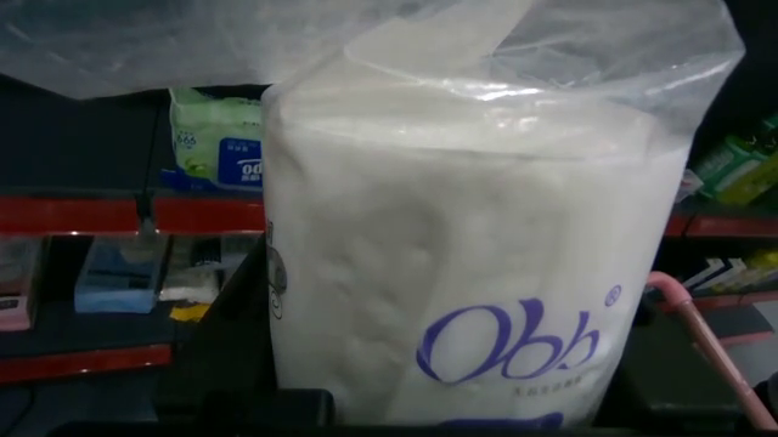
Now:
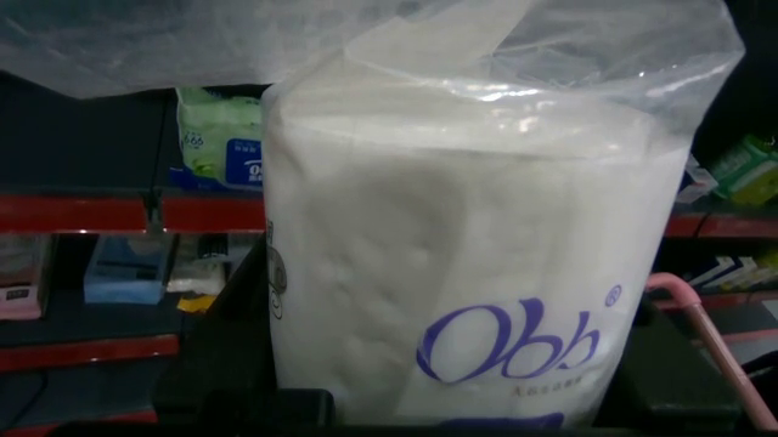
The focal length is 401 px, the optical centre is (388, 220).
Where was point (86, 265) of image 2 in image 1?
[77, 274]
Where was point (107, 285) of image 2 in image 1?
[99, 295]
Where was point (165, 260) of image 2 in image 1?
[158, 268]
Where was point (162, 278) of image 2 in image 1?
[154, 286]
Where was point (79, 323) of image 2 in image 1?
[69, 333]
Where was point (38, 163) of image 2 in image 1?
[30, 165]
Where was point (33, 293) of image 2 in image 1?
[22, 303]
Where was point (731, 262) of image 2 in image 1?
[721, 264]
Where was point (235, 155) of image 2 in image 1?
[227, 155]
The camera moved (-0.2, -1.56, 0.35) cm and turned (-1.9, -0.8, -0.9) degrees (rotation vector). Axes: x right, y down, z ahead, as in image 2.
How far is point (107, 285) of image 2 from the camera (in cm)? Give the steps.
Same point in image 1: (99, 295)
Lens distortion: small
Without the rotation = (99, 295) rotated by (1.9, 0.8, 0.9) degrees = (108, 276)
Shift in y = 276 - 285 = -9 px, too small to triangulate
Depth by eye ≈ 66.4 cm
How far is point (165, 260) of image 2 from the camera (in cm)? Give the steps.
Same point in image 1: (158, 268)
Lens distortion: small
Without the rotation = (158, 268) rotated by (1.9, 0.8, 0.9) degrees = (166, 251)
Shift in y = 251 - 260 = -9 px, too small to triangulate
Depth by eye ≈ 70.9 cm
